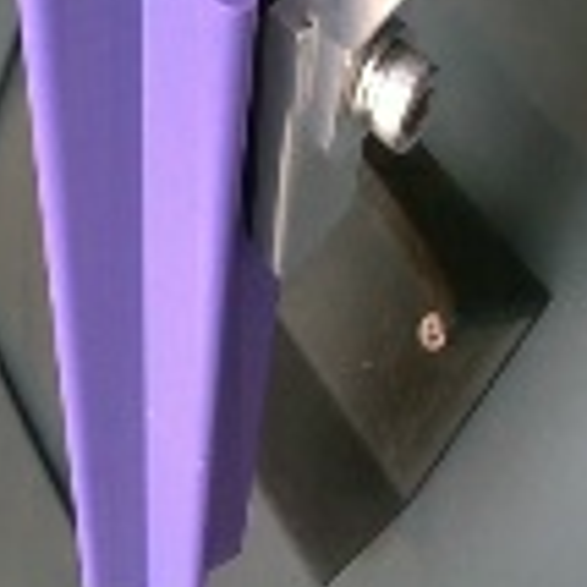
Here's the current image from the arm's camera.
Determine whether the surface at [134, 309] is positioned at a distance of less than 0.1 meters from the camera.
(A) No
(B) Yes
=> (A)
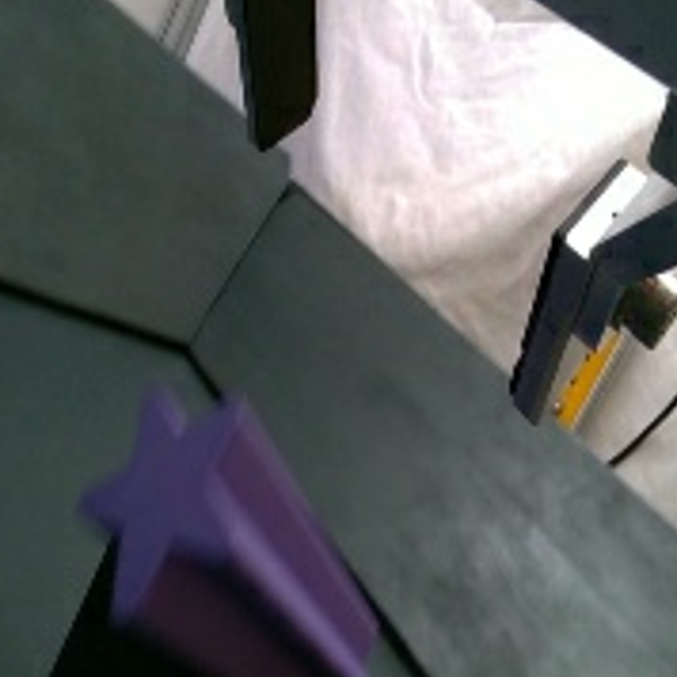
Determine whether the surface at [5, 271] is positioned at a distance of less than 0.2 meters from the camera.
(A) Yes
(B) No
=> (B)
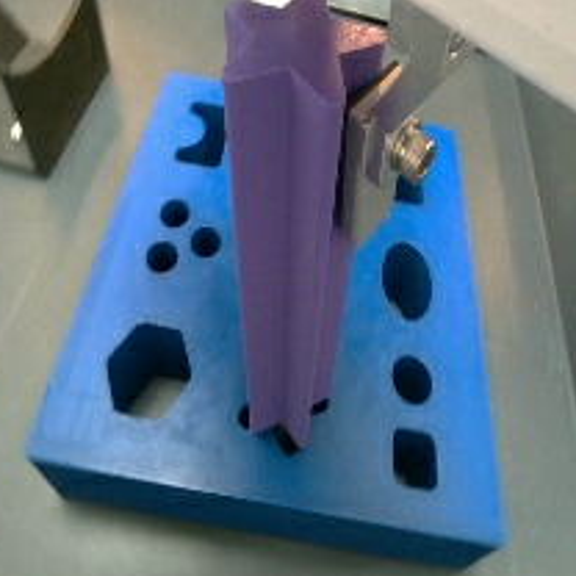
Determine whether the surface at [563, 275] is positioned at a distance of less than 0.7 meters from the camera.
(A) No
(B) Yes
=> (B)
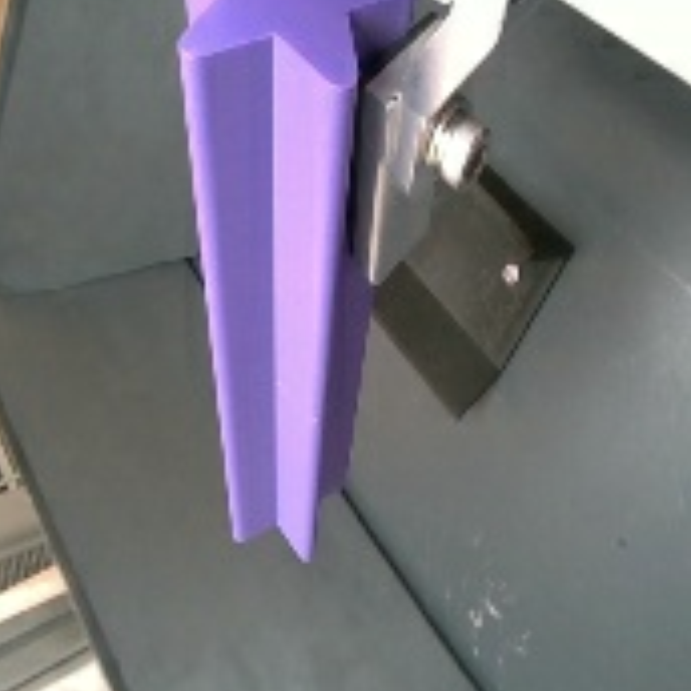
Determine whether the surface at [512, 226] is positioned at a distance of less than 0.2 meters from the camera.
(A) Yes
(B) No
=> (B)
